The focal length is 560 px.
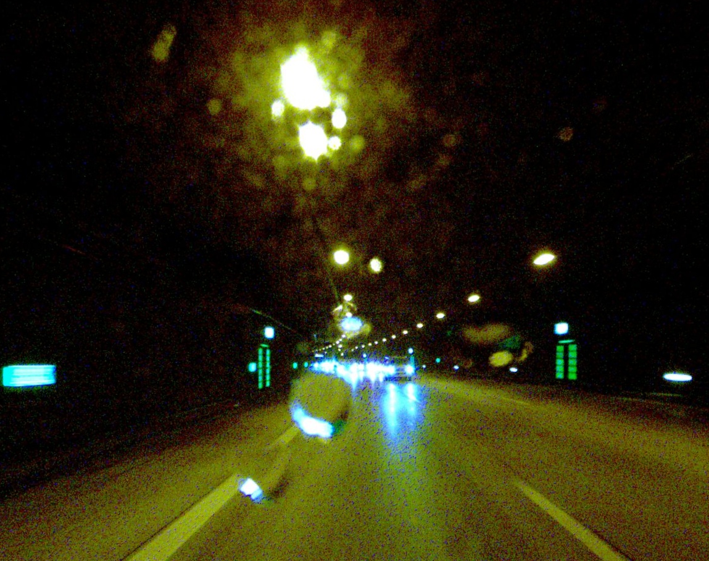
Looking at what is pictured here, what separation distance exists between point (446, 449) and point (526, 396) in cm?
1334

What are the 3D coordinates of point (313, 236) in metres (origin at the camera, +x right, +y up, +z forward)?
(-1.07, 1.12, 15.44)

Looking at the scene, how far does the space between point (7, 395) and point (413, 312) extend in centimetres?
3283

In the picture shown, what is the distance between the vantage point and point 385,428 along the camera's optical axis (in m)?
13.4

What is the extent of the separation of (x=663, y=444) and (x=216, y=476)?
7763 mm

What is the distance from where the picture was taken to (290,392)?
3170 cm

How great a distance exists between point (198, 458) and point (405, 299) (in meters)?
22.4

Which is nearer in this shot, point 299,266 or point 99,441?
point 99,441

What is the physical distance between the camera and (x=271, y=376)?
3304 centimetres

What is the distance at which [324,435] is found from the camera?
40.9ft

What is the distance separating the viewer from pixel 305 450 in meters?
10.4

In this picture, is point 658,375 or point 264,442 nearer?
point 264,442

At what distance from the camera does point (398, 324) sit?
53.2 meters

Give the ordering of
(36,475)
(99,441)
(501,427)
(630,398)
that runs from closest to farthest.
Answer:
1. (36,475)
2. (99,441)
3. (501,427)
4. (630,398)

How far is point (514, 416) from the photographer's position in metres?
15.1

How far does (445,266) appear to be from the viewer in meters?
20.5

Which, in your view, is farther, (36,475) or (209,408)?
(209,408)

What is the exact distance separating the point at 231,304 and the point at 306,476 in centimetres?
1579

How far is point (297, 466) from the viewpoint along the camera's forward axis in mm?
8882

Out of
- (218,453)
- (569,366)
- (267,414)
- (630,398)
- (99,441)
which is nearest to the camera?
(218,453)

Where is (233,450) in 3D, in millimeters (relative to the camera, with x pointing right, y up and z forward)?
(-2413, -3363, 10951)

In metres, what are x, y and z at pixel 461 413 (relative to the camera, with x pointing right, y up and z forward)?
(3.28, -4.00, 16.67)

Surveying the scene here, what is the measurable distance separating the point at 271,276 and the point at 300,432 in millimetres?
10992
